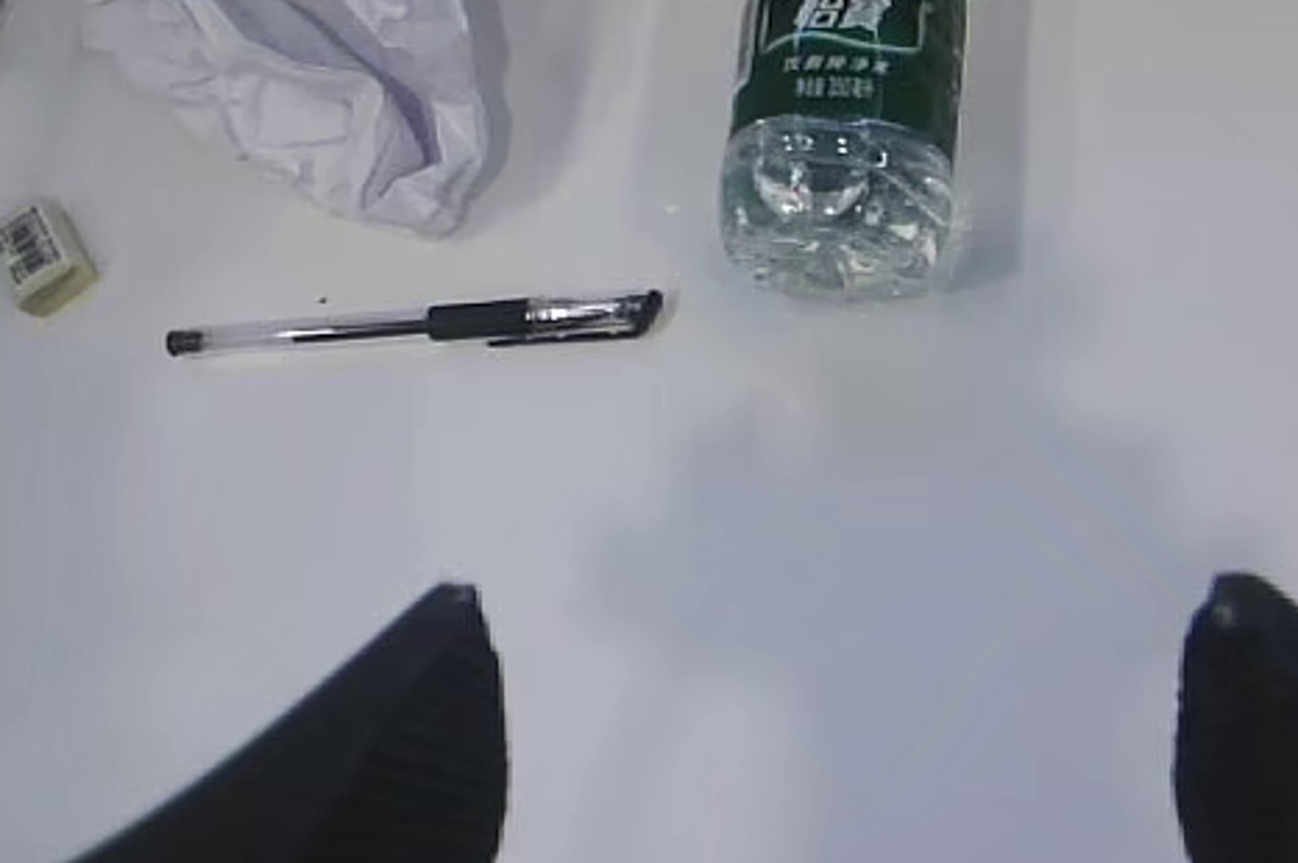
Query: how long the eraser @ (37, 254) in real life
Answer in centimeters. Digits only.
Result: 4
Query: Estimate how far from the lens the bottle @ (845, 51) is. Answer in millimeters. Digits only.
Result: 340
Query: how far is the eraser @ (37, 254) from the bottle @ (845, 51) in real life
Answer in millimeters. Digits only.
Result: 267
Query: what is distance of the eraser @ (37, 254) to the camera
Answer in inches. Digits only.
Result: 17
